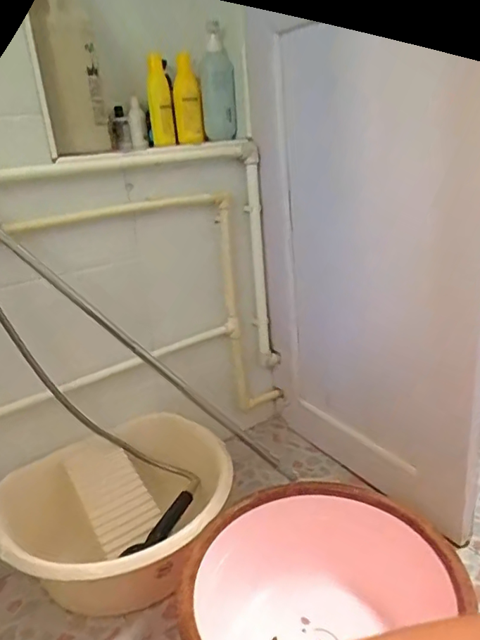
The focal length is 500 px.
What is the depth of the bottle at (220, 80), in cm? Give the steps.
Edge pixels: (213, 20), (221, 141)
Real size: about 25.9 cm
Size in pixels = sqrt((221 - 213)^2 + (141 - 20)^2) = 121 px
Distance from the camera = focal length * real size / size in pixels = 500 * 25.9 / 121 = 107.0 cm
